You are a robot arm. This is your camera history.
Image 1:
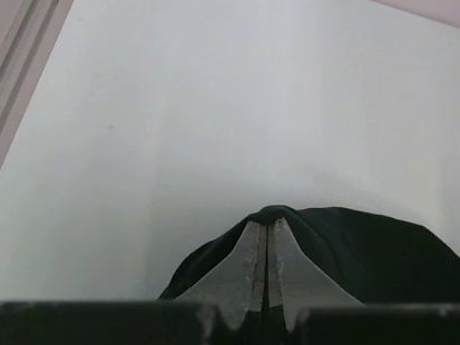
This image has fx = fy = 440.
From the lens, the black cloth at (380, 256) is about 527 mm away.
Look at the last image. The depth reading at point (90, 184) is 535 mm.
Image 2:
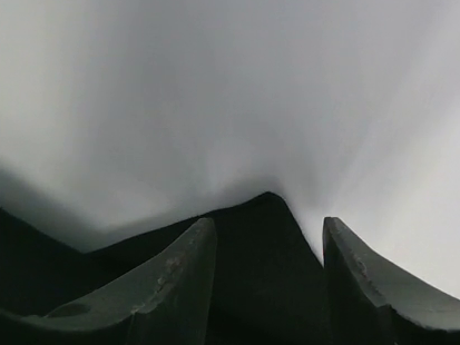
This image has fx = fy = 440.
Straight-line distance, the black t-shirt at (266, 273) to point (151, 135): 67 mm.
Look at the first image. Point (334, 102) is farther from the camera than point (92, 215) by 127 mm.
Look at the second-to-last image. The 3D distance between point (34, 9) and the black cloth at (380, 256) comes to 591 mm.
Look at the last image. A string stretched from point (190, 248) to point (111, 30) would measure 67 mm.
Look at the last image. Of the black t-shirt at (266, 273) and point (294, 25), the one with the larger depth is the black t-shirt at (266, 273).
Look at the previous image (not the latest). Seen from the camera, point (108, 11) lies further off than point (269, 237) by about 515 mm.
